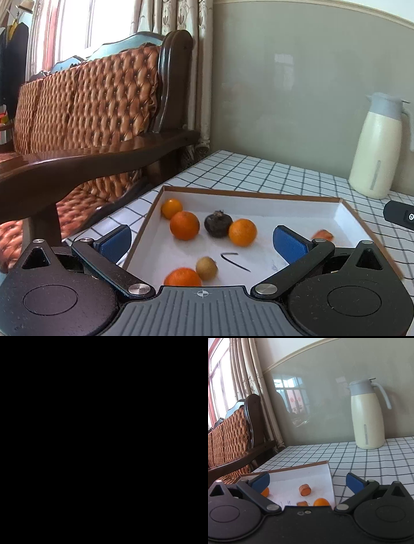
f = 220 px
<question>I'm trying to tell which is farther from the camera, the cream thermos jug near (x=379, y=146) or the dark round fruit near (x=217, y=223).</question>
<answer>cream thermos jug</answer>
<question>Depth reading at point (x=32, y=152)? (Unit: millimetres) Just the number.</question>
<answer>980</answer>
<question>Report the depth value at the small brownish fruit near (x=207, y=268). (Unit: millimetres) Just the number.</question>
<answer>223</answer>
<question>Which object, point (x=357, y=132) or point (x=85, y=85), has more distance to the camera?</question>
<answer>point (x=85, y=85)</answer>
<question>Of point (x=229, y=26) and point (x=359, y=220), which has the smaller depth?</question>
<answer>point (x=359, y=220)</answer>
